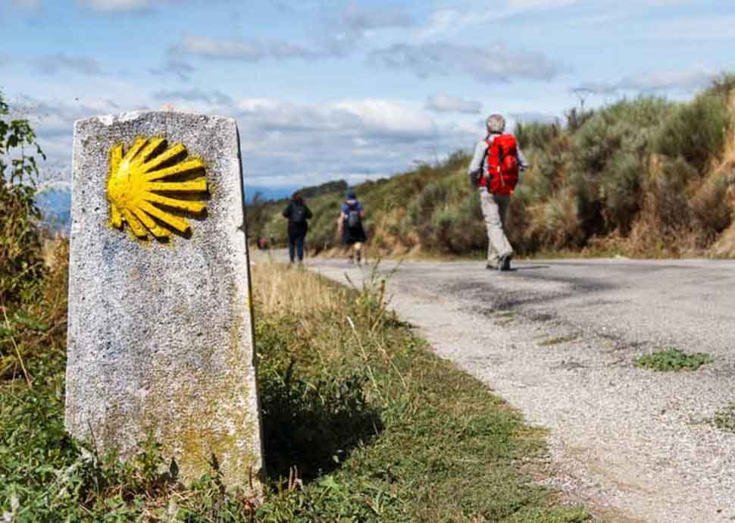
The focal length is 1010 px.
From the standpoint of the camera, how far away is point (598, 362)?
294 inches

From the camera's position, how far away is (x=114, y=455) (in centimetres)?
423

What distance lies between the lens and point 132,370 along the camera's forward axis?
4262 millimetres

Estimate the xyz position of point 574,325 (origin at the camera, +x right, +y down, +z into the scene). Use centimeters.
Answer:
(183, 56, 895)

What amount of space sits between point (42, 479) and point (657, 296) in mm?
7258

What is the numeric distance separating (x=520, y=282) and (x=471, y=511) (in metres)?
8.14

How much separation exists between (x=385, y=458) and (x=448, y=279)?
853 centimetres

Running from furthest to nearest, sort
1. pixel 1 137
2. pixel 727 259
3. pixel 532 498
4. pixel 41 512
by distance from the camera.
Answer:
pixel 727 259
pixel 1 137
pixel 532 498
pixel 41 512

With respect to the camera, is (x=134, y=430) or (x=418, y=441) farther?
(x=418, y=441)

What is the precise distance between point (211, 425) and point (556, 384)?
3209mm

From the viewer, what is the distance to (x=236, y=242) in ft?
14.0

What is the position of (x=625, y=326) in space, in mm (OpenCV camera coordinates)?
(2191, 550, 8609)

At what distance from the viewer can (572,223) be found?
20.3 meters

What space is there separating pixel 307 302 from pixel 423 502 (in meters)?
5.23

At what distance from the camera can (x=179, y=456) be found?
431cm

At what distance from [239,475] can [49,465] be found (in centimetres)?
78

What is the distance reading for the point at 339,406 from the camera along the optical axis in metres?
5.75

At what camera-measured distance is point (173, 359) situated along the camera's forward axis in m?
4.27

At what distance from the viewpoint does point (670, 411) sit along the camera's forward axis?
5.91 m

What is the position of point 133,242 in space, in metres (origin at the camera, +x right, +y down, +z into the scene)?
(-0.98, -0.08, 4.27)

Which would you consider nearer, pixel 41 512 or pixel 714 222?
pixel 41 512

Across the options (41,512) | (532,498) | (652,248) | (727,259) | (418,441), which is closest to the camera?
(41,512)

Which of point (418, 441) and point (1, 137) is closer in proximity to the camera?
point (418, 441)
